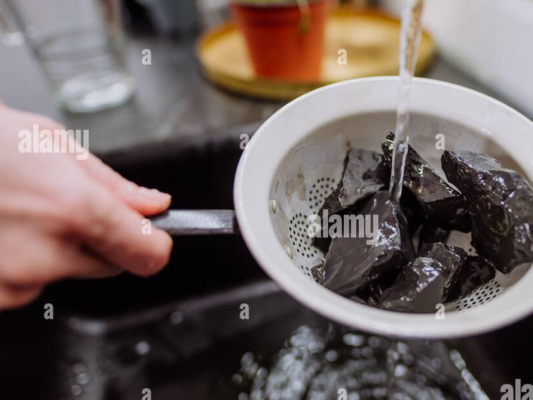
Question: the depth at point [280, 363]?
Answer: Roughly 50 centimetres.

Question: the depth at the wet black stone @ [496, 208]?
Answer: Roughly 33 centimetres.

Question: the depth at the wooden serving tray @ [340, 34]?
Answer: Roughly 65 centimetres.

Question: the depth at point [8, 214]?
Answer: Roughly 25 centimetres.

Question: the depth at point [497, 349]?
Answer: Roughly 49 centimetres.

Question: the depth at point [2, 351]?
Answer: Roughly 43 centimetres.

